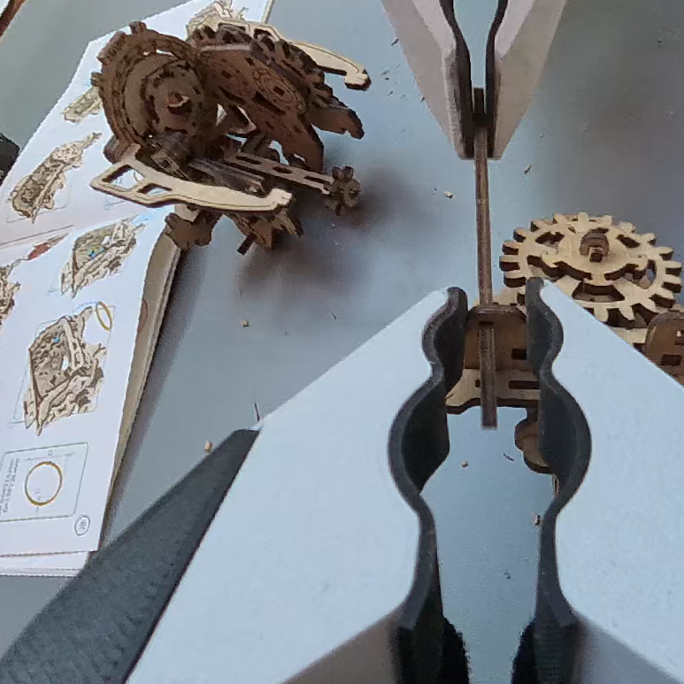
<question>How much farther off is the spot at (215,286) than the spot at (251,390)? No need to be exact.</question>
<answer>0.04 m</answer>
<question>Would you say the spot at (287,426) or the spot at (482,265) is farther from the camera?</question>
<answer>the spot at (482,265)</answer>
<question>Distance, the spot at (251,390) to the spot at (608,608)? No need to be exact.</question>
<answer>0.19 m</answer>
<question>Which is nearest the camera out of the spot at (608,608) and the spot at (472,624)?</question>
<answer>the spot at (608,608)</answer>
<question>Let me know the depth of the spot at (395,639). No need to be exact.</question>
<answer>0.07 m</answer>
